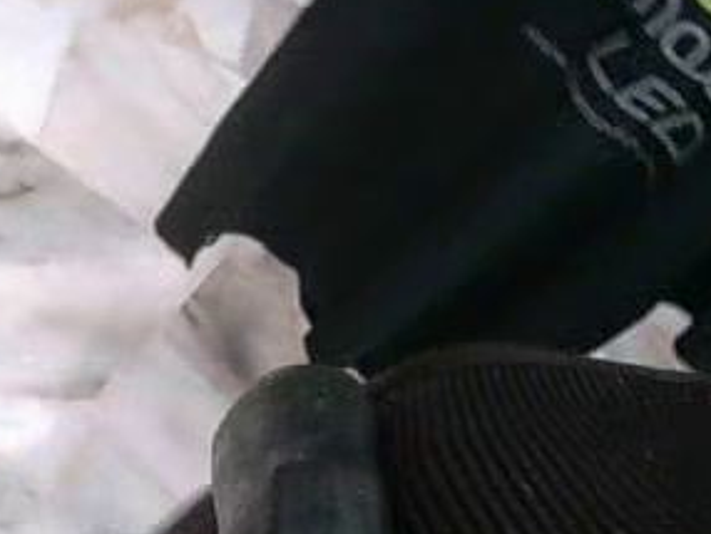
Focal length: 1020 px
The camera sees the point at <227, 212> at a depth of 0.87 metres.
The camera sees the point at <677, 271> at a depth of 0.69 metres.
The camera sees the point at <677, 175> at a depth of 0.67 metres.
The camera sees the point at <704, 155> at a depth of 0.65 metres.
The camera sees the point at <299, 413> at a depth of 0.08 metres.
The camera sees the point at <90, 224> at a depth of 1.05 metres.
